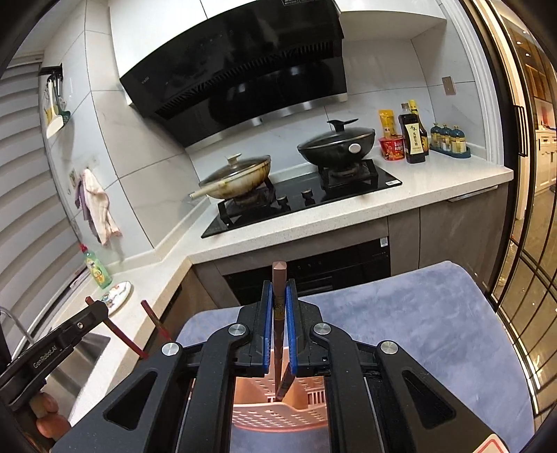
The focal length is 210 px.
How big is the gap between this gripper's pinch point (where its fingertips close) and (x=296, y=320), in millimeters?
48

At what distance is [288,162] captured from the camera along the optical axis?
111.9 cm

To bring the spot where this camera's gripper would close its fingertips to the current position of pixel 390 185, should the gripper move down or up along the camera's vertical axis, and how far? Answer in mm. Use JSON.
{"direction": "up", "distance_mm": 201}

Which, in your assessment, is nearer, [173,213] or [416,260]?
[416,260]

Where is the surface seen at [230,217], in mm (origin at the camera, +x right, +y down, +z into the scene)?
(-203, -68, 872)

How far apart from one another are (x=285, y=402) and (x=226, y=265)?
0.60 m

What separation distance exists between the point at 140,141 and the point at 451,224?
1276mm

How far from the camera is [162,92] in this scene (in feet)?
2.15

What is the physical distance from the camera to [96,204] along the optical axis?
0.61 m

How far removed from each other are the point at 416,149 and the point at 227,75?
852mm

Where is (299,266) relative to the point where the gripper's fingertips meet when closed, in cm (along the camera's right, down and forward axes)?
(6.4, 7.1, 58.6)

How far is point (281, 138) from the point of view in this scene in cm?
105.6

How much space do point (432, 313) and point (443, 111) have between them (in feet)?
3.69

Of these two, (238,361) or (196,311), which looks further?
(196,311)

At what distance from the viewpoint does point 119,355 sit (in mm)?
346

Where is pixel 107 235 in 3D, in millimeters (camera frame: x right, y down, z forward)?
(-679, 6, 651)

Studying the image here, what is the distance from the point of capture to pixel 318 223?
620 mm

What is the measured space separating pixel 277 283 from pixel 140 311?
0.58 m

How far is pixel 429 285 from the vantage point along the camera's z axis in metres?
0.34

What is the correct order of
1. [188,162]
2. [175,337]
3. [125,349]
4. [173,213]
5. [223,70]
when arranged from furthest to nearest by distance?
[188,162], [173,213], [223,70], [175,337], [125,349]

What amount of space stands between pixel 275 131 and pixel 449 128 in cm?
90.7

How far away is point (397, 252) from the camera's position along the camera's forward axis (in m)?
0.66

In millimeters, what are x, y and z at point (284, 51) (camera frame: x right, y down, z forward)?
(19, -690, 598)

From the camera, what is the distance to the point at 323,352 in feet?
0.22

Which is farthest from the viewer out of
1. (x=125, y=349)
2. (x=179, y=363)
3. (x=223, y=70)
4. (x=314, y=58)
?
(x=314, y=58)

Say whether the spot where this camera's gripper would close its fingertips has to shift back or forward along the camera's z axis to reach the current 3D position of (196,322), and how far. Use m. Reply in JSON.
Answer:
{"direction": "forward", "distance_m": 0.372}

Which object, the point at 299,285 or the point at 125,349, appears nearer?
the point at 125,349
